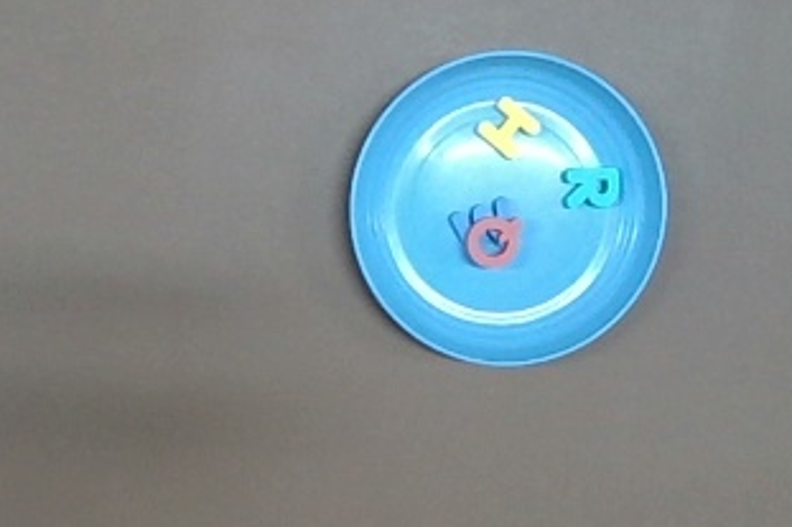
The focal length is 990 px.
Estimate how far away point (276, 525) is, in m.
0.66
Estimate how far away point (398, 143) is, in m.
0.63
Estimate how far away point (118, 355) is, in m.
0.65
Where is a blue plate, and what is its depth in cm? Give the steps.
Pixel: (508, 184)
Opposite edges: (396, 320), (619, 96)
Apparent span = √((619 − 396)² + (320 − 96)²) = 316 px
Actual span ≈ 19.8 cm
Distance = focal length × actual span ÷ apparent span = 990 × 19.8 ÷ 316 = 62.0 cm
